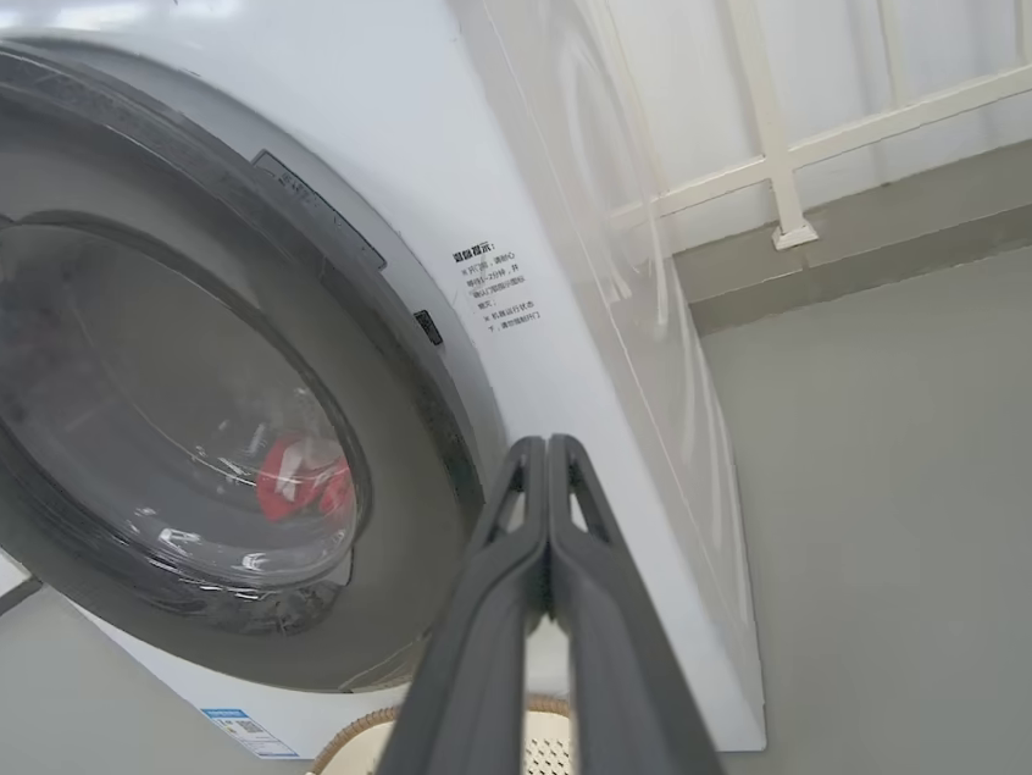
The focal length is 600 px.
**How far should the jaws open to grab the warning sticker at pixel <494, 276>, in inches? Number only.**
1.3

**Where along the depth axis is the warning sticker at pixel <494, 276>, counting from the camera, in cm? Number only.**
30.3

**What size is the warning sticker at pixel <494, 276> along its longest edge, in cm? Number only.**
4.6

